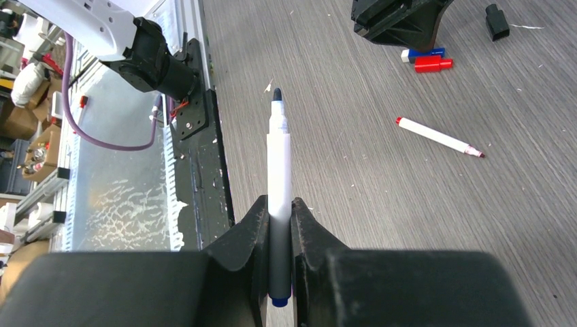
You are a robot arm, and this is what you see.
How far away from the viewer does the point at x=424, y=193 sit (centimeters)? 27.9
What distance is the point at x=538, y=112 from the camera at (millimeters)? 244
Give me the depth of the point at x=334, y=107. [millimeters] 358
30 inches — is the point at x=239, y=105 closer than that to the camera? yes
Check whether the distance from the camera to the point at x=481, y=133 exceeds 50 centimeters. no
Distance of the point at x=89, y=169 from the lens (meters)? 0.690
